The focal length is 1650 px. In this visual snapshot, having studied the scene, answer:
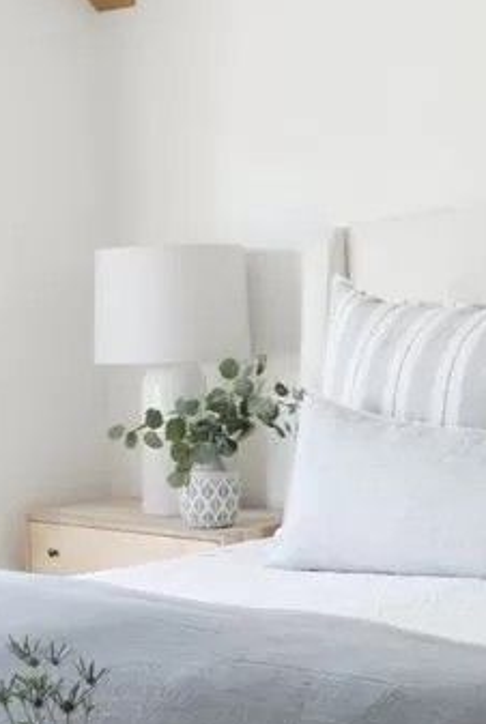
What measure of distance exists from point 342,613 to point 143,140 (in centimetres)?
218

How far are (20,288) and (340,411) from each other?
1526 mm

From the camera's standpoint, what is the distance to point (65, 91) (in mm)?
4328

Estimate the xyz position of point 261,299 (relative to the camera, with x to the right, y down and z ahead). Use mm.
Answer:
(44, -150, 4015)

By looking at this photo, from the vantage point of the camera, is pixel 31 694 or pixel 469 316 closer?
pixel 31 694

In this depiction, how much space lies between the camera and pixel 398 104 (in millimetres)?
3707

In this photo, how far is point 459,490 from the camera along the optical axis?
8.57 ft

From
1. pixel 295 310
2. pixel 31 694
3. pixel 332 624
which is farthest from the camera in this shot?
pixel 295 310

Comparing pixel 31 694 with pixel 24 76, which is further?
pixel 24 76

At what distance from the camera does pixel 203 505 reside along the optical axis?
3729 millimetres

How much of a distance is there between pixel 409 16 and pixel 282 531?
4.35 ft

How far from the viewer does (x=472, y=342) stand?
116 inches

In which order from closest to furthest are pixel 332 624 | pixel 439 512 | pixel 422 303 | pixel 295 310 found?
pixel 332 624 → pixel 439 512 → pixel 422 303 → pixel 295 310

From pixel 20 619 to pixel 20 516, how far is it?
7.61ft

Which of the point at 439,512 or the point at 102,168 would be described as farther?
the point at 102,168

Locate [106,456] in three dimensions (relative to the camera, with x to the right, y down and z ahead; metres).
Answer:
(-0.37, 0.26, 4.45)

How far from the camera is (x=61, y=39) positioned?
4.32 m

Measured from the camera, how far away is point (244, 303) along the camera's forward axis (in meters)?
3.91

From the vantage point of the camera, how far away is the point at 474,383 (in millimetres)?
2882

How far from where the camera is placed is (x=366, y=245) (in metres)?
3.61

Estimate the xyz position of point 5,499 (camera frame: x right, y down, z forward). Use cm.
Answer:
(-61, 35, 422)

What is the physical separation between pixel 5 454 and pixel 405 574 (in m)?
1.78

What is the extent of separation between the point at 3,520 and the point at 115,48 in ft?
4.15
